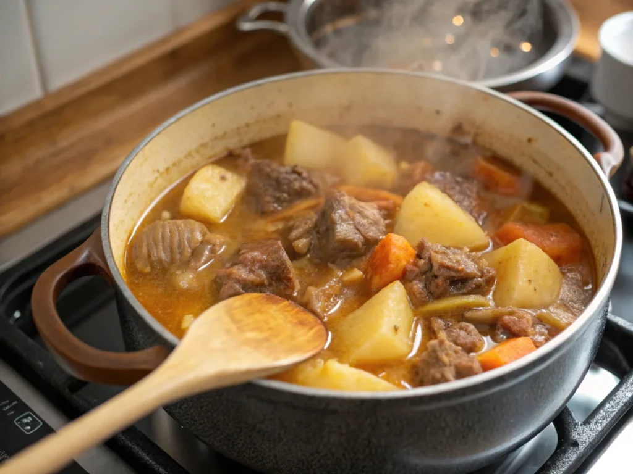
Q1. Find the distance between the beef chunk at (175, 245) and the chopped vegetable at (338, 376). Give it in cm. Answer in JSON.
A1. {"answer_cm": 13.6}

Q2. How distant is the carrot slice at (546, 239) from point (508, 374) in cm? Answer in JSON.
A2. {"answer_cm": 16.3}

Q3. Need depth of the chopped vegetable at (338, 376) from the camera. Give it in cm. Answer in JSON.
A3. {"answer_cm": 51.0}

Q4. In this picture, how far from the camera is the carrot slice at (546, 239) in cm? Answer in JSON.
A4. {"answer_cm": 60.5}

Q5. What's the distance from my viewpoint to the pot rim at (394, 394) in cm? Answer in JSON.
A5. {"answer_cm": 45.0}

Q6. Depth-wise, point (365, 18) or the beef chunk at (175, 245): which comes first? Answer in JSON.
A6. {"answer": "beef chunk at (175, 245)"}

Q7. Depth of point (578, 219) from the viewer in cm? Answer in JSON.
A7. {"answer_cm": 61.7}

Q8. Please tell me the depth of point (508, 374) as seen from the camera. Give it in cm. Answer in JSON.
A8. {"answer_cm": 46.0}

